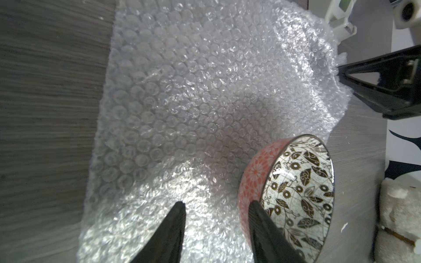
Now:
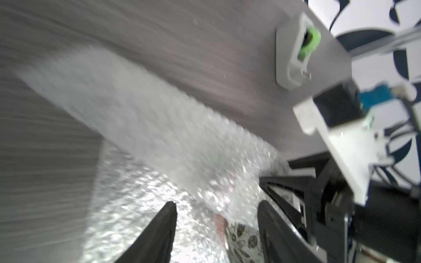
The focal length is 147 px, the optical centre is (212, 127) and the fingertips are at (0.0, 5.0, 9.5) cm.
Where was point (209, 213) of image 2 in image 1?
[230, 200]
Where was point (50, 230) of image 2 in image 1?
[35, 241]
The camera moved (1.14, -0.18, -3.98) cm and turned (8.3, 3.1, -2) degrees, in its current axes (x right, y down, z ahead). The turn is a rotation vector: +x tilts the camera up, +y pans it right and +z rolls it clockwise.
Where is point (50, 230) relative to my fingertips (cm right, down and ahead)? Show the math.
Same point in image 1: (35, 241)
Lens distortion: small
Corrected for the turn = (35, 241) rotated by (-8.3, -3.1, 2) degrees = (-20, 283)
Parallax in x = -20 - 50 = -70 px
Pixels from centre = -20 - 212 = -232 px
Depth = (focal length * move right - pixels from centre * move ahead) / parallax = (147 * 1.14 - (-232) * (-3.98)) / (-70) = (167.58 - 923.36) / (-70) = -755.78 / (-70) = 10.8 cm
Right of the camera ≈ -12.0 cm
Down from the camera ≈ 7.1 cm
Offset = (right, down, depth) - fingertips = (-12.0, 7.1, 10.8) - (0.0, 5.0, 9.5) = (-12.0, 2.1, 1.3) cm
Between the fingers? no
